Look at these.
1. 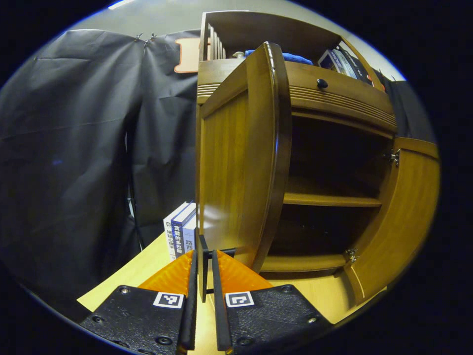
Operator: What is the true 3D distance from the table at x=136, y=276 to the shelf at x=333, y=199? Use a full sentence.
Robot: The shelf at x=333, y=199 lies at a distance from the table at x=136, y=276 of about 27.6 in.
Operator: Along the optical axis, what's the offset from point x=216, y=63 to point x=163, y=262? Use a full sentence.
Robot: Depth-wise, point x=163, y=262 exceeds point x=216, y=63 by 8.6 in.
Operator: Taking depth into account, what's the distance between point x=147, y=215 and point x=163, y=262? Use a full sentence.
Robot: The vector from point x=147, y=215 to point x=163, y=262 has a length of 12.3 in.
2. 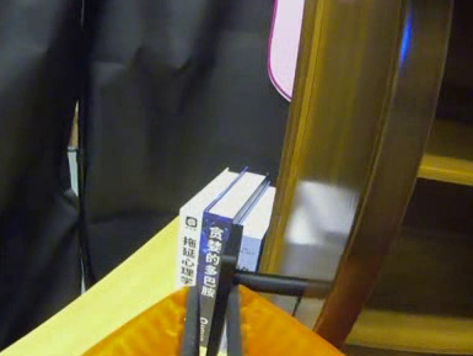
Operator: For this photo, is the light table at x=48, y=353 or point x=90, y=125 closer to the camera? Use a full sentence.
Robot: For the light table at x=48, y=353 versus point x=90, y=125, closer to the camera is the light table at x=48, y=353.
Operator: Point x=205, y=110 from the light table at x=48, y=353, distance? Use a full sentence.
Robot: In the real scene, point x=205, y=110 and the light table at x=48, y=353 are separated by 22.3 in, point to point.
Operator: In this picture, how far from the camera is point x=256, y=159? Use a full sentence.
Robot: Relative to the camera, point x=256, y=159 sits at a depth of 30.6 in.
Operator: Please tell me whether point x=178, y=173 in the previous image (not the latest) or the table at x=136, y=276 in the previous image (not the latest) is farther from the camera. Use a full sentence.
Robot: Of point x=178, y=173 in the previous image (not the latest) and the table at x=136, y=276 in the previous image (not the latest), the one sitting further away is point x=178, y=173 in the previous image (not the latest).
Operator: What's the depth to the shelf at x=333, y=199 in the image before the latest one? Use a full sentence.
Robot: Relative to the camera, the shelf at x=333, y=199 in the image before the latest one sits at a depth of 14.2 in.
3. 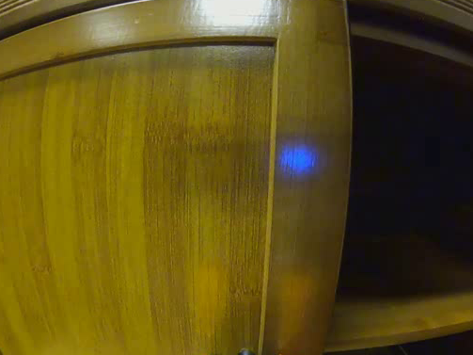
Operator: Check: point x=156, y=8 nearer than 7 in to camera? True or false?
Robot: true
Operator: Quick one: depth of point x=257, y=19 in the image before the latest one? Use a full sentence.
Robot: Point x=257, y=19 in the image before the latest one appears at a camera distance of 25.9 in.
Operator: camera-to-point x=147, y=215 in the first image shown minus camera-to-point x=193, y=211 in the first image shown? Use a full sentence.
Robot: Relative to the camera, point x=147, y=215 in the first image shown is deeper than point x=193, y=211 in the first image shown by 8.0 in.
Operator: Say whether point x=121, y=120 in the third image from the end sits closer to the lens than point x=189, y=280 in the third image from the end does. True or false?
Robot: false
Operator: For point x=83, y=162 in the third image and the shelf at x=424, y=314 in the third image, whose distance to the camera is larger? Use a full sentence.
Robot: Of point x=83, y=162 in the third image and the shelf at x=424, y=314 in the third image, the more remote from the camera is the shelf at x=424, y=314 in the third image.
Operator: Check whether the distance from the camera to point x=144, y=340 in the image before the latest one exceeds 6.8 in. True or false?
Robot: false
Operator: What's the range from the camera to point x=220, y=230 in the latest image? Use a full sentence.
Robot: Point x=220, y=230 in the latest image is at a depth of 5.4 in.
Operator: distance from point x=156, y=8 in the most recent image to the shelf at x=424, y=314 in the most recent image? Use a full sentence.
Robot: Going straight from point x=156, y=8 in the most recent image to the shelf at x=424, y=314 in the most recent image covers 11.0 in.
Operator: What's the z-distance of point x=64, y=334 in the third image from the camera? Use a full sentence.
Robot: The camera sees point x=64, y=334 in the third image at a depth of 5.7 in.
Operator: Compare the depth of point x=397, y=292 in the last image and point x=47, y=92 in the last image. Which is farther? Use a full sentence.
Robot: Of point x=397, y=292 in the last image and point x=47, y=92 in the last image, the more distant from the viewpoint is point x=397, y=292 in the last image.
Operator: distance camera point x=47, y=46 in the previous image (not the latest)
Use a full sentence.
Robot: The depth of point x=47, y=46 in the previous image (not the latest) is 20.3 in.
